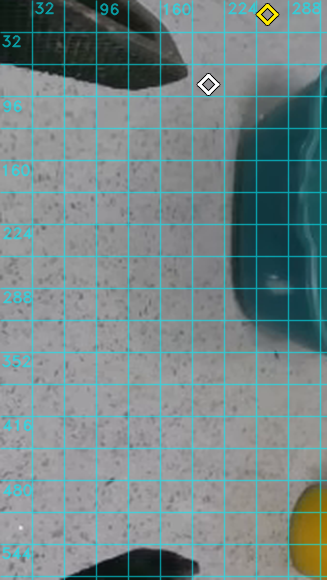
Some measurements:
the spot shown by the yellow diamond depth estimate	19 inches
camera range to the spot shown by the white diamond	17 inches
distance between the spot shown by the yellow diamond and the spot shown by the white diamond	4 inches
